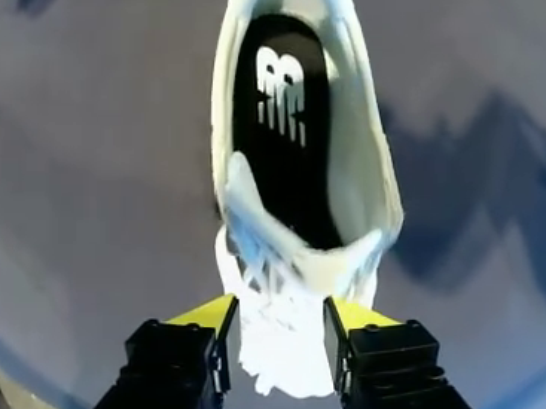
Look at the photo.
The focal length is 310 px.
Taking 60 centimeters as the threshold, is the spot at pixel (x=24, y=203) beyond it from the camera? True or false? False
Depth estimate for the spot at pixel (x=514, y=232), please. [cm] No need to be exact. Roughly 23 centimeters from the viewpoint.
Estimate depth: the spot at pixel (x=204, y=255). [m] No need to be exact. Approximately 0.24 meters.
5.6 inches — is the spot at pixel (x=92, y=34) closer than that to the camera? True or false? False
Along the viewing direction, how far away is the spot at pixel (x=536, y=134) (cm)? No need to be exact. The depth is 21 centimeters.
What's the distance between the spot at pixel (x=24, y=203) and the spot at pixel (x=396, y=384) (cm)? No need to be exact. About 33 centimeters.
